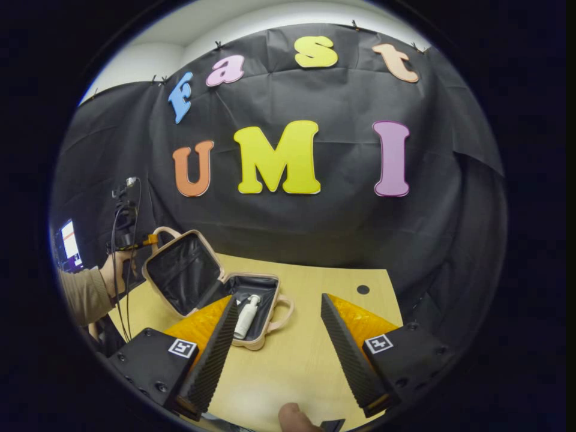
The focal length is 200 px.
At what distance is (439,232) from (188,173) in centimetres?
119.6

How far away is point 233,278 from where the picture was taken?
0.685 meters

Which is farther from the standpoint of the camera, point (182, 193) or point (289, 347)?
point (182, 193)

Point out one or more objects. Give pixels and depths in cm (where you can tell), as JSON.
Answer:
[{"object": "white skin care bottle", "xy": [246, 315], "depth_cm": 50.8}, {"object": "small pink suitcase", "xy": [260, 343]}, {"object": "wooden table", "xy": [302, 360], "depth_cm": 39.7}, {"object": "monitor", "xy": [69, 240]}]

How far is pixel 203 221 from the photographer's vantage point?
91.3 centimetres

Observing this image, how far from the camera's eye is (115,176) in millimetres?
714

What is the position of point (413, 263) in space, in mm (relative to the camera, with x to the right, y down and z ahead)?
(579, 225, 750)

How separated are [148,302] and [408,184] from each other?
1175 millimetres

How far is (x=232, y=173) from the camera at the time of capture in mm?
816

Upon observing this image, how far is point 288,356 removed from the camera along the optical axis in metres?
0.413

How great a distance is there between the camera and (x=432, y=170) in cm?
62.1

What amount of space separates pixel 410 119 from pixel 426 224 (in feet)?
1.603

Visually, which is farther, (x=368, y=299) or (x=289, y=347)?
(x=368, y=299)

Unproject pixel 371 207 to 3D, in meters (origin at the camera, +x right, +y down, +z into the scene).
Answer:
(0.323, -0.042, 0.722)

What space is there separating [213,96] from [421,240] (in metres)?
1.195

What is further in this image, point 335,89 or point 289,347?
point 335,89

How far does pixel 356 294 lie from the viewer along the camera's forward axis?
66.8 cm

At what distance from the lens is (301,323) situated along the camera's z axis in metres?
0.545
